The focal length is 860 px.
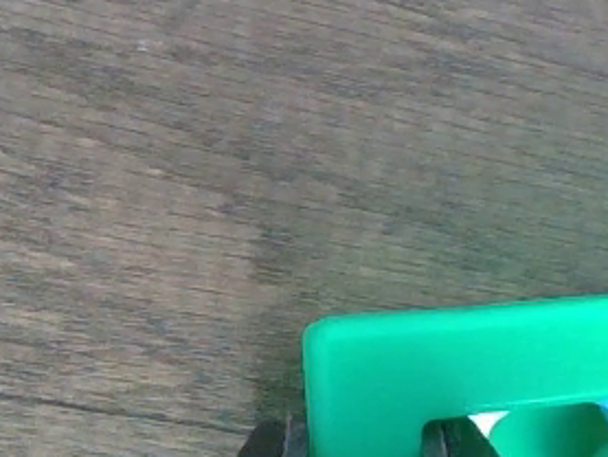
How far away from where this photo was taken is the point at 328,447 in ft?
0.27

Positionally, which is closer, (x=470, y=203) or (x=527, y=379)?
(x=527, y=379)

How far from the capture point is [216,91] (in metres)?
0.16

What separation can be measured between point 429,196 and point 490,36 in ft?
0.11

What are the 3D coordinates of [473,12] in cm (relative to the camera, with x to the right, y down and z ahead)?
(3.4, -4.3, 16.6)

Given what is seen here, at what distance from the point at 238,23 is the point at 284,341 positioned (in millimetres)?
60

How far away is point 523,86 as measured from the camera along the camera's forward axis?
6.61 inches

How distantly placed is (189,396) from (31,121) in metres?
0.06

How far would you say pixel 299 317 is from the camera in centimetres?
16.2

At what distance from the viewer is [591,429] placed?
0.16 m

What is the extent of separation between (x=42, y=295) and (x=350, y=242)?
5.6 centimetres

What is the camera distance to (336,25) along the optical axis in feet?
0.53

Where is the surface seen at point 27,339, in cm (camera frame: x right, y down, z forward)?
(-4.8, 1.9, 15.5)

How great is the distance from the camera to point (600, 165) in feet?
0.56

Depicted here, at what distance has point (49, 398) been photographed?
0.16 meters

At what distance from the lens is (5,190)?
15.4 cm

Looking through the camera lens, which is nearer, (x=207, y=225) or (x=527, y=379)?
(x=527, y=379)

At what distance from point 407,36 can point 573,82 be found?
0.118ft

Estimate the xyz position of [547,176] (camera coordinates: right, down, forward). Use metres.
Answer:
(0.049, -0.010, 0.169)
